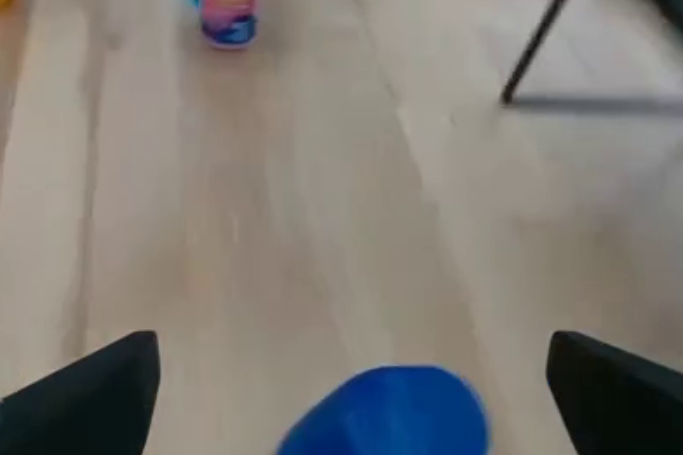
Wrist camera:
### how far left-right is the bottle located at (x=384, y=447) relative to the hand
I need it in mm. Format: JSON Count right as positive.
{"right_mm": 12}

